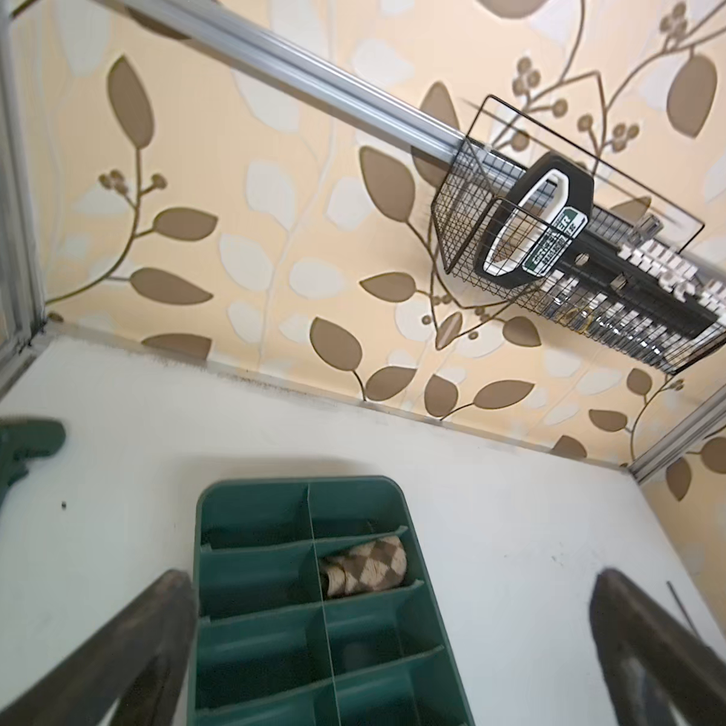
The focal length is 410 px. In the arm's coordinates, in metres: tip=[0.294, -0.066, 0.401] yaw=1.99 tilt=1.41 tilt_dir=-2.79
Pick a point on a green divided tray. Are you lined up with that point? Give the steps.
Green divided tray: at (300, 659)
Where the gripper would land if it went straight down: below the picture
Gap right in the picture ≈ 0.066 m
Gap up in the picture ≈ 0.122 m
Picture right, in the arm's axes = (cos(yaw), sin(yaw)) = (cos(1.99), sin(1.99)) = (-0.407, 0.913)
Picture up, in the arm's axes = (-sin(yaw), cos(yaw)) = (-0.913, -0.407)
Move = gap right × picture right + gap up × picture up = 0.066 × (-0.407, 0.913) + 0.122 × (-0.913, -0.407) = (-0.138, 0.011) m
New position = tip + move = (0.294, -0.066) + (-0.138, 0.011) = (0.156, -0.055) m
Length of the move = √((-0.138)² + 0.011²) = 0.138 m
Lined up (within 0.02 m)? 0.138 ≥ 0.02, so no
